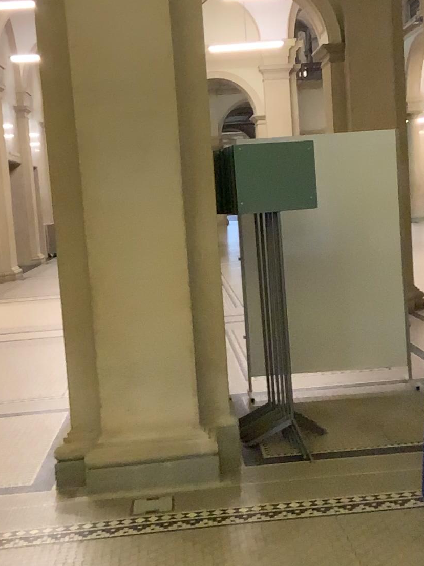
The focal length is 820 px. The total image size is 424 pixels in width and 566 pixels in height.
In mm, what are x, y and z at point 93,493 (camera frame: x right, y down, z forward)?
(-602, 1074, 4210)

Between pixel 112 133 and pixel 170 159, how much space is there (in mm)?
339

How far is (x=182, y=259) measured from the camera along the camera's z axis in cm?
445

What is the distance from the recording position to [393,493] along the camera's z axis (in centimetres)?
398

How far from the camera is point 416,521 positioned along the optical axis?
3.66m

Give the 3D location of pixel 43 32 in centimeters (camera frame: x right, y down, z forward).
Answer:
(-88, -130, 426)

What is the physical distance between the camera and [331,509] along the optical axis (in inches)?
152

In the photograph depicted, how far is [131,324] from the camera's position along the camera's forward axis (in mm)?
4376

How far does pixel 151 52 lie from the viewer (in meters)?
4.24

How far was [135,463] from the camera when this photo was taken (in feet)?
14.5

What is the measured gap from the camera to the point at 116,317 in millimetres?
4381

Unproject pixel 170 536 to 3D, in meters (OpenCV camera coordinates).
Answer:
(-0.19, 1.14, 3.70)

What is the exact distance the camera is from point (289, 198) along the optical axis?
4770 millimetres
